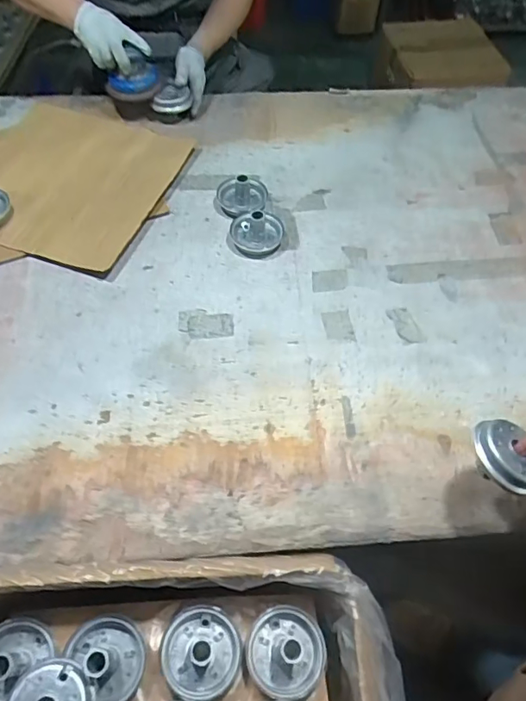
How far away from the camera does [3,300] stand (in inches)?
33.69

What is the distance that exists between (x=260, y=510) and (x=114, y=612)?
21.9 centimetres

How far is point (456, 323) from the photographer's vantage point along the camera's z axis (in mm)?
833

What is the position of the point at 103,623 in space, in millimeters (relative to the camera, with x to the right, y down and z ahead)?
(-188, 324, 592)

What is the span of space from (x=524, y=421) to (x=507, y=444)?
191mm

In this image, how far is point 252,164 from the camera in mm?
1067

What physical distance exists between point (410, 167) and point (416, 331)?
49.4 centimetres

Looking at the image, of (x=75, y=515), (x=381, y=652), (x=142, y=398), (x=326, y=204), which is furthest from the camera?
(x=326, y=204)

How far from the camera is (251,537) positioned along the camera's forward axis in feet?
2.06

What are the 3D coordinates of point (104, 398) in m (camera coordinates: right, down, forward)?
(-0.232, 0.070, 0.734)

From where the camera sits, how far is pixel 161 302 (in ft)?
2.75

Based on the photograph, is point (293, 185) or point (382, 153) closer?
point (293, 185)

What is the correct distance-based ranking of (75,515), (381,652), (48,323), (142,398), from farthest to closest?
1. (48,323)
2. (142,398)
3. (75,515)
4. (381,652)

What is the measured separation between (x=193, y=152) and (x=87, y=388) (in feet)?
2.07

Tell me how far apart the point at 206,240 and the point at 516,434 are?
61.3cm

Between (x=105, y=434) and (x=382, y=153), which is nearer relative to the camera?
(x=105, y=434)

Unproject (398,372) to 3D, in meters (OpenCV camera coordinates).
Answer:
(0.210, 0.034, 0.774)

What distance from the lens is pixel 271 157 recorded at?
1077 millimetres

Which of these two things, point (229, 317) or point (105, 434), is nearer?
point (105, 434)

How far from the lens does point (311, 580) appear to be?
1.914 ft

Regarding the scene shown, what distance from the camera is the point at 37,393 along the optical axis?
0.74m

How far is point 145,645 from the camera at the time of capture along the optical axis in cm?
59.4

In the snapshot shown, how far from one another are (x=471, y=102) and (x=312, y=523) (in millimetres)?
1115
